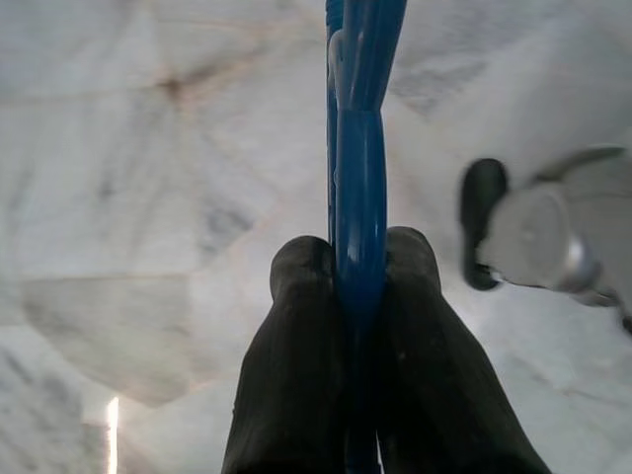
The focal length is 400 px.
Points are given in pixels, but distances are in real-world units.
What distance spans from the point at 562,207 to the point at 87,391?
2.656ft

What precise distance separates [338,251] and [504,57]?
0.596 m

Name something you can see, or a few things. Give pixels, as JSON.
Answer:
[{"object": "blue hanger", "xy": [359, 179]}]

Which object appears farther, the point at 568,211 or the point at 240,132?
the point at 240,132

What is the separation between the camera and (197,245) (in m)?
0.641

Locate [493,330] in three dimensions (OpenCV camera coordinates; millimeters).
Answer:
(267, 135, 599)

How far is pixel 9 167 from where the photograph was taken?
0.753m

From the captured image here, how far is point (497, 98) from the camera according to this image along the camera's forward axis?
0.552 metres

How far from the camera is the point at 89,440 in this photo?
0.748 meters

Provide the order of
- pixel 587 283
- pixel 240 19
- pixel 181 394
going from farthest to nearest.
pixel 181 394, pixel 240 19, pixel 587 283

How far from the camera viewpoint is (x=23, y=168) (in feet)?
2.441

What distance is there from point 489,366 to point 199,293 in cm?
63.6

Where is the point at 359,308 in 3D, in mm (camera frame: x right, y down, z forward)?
(7, 12, 70)

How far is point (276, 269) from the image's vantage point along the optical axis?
8.4cm

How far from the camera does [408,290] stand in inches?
2.74

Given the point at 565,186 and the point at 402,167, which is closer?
the point at 565,186

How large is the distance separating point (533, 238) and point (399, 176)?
0.289 meters

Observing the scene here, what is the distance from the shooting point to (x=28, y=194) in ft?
2.416
